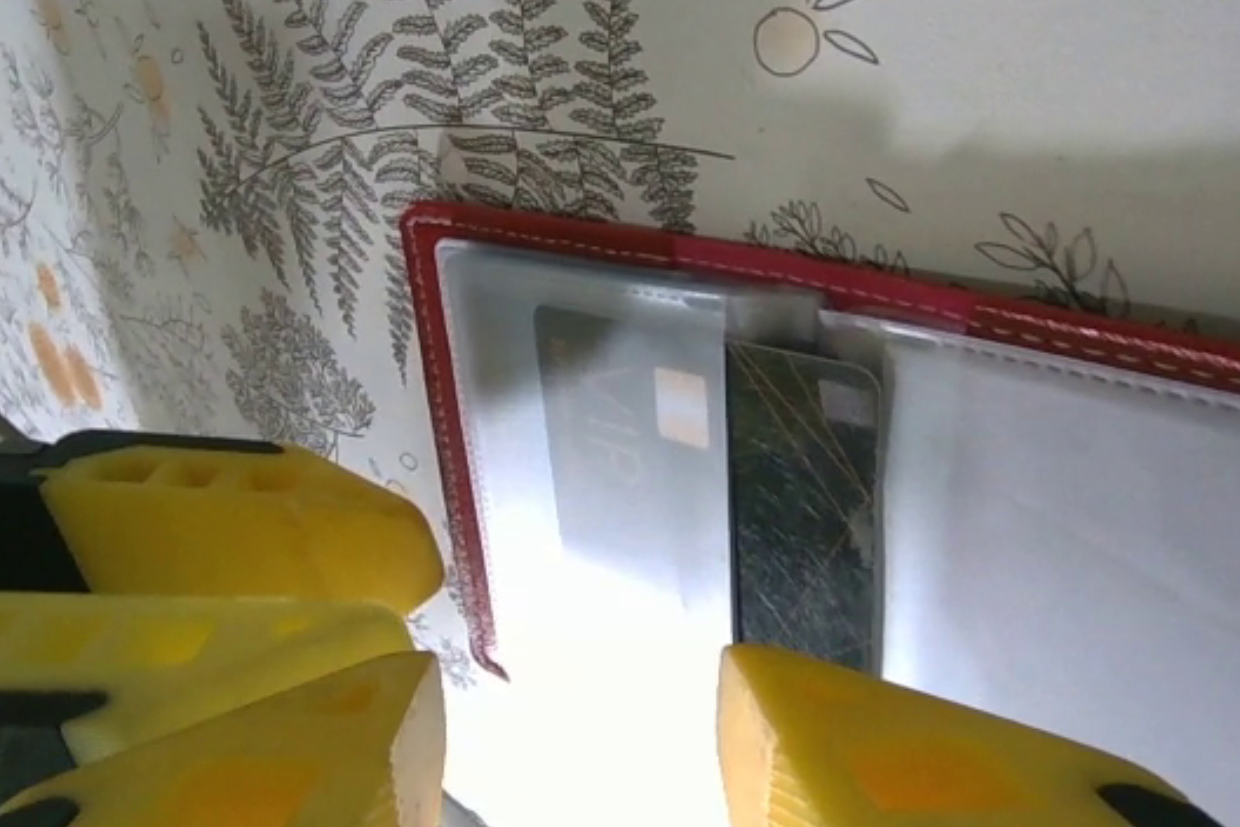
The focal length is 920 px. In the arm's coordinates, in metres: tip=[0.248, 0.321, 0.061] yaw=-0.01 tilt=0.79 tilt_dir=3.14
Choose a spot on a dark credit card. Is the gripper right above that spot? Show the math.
Dark credit card: at (802, 412)
Spot straight below the gripper: (812, 507)
Gap right in the picture ≈ -0.003 m
Gap up in the picture ≈ 0.013 m
Picture right, in the arm's axes = (cos(yaw), sin(yaw)) = (cos(-0.01), sin(-0.01)) = (1.000, -0.010)
Picture up, in the arm's axes = (-sin(yaw), cos(yaw)) = (0.010, 1.000)
Move = gap right · picture right + gap up · picture up = -0.003 · (1.000, -0.010) + 0.013 · (0.010, 1.000) = (-0.003, 0.013) m
Goal = tip + move = (0.248, 0.321) + (-0.003, 0.013) = (0.245, 0.334) m
Length of the move = √((-0.003)² + 0.013²) = 0.013 m
Lined up (within 0.02 m)? 0.013 < 0.02, so yes
